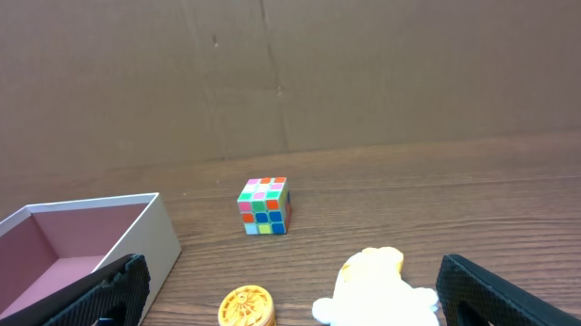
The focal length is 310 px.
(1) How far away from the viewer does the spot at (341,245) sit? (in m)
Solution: ~0.371 m
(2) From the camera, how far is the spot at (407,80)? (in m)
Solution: ~0.541 m
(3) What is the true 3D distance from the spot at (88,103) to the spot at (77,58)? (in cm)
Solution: ~9.1 cm
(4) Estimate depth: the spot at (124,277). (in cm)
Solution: ~8.4 cm
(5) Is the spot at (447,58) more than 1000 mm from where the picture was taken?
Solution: Nope
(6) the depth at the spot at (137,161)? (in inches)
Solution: ~27.3 in
